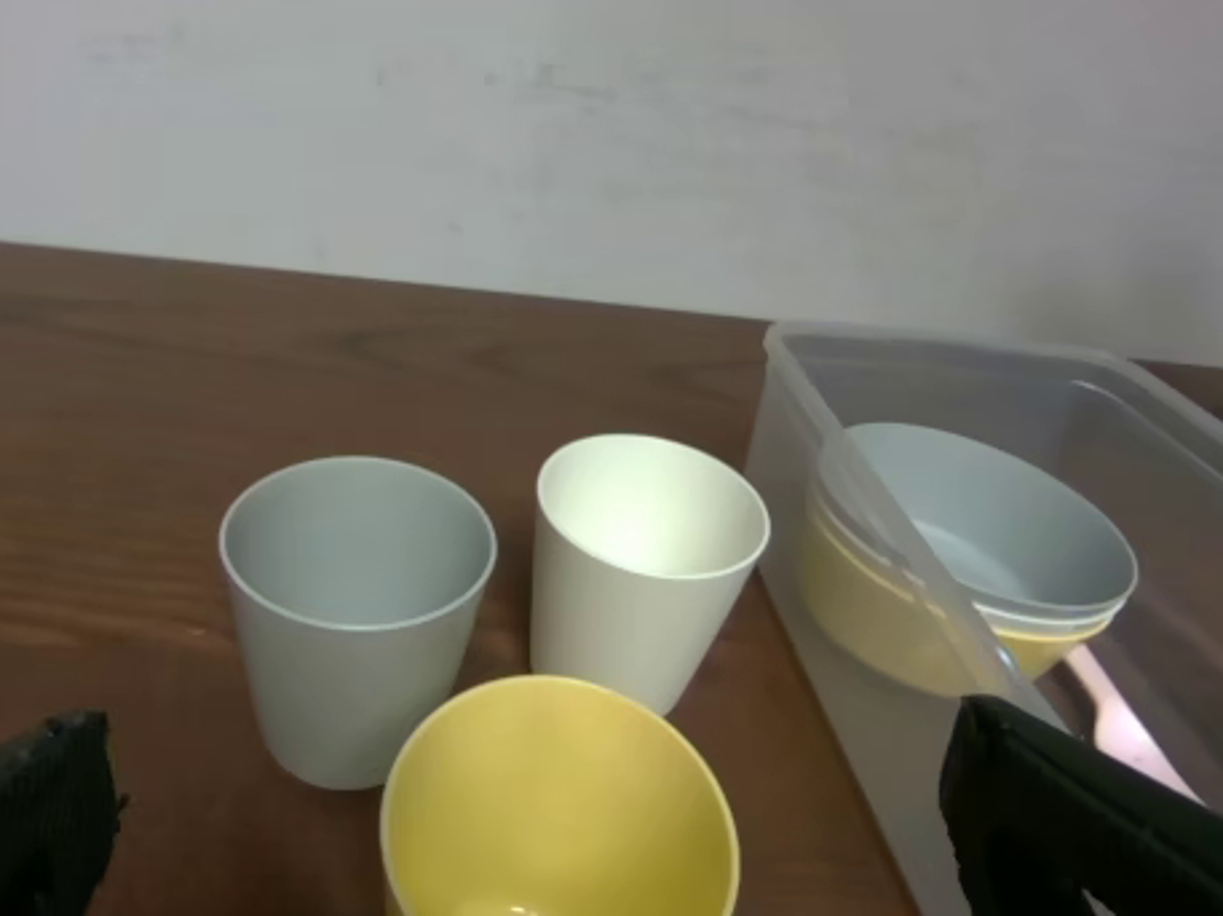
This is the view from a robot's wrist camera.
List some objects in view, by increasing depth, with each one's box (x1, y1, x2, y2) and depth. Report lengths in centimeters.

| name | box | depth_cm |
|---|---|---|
| gray cup | [219, 458, 495, 790] | 29.9 |
| white cup | [533, 434, 771, 715] | 32.6 |

